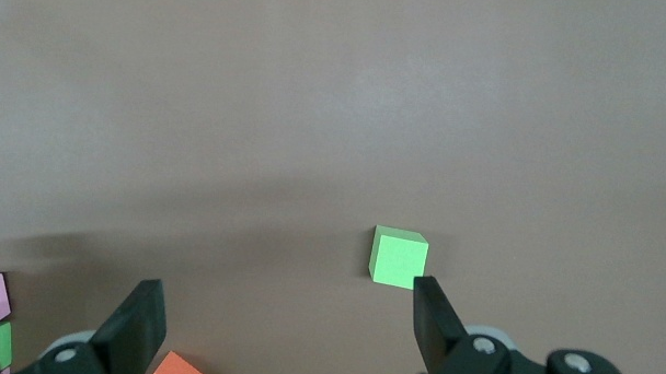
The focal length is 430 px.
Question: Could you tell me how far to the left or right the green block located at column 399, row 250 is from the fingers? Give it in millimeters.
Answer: About 115 millimeters right.

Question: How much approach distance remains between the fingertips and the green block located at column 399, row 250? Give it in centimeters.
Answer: Approx. 35.0 centimeters.

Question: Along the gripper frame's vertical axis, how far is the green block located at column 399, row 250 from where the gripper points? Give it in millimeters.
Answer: It's 133 millimeters down.

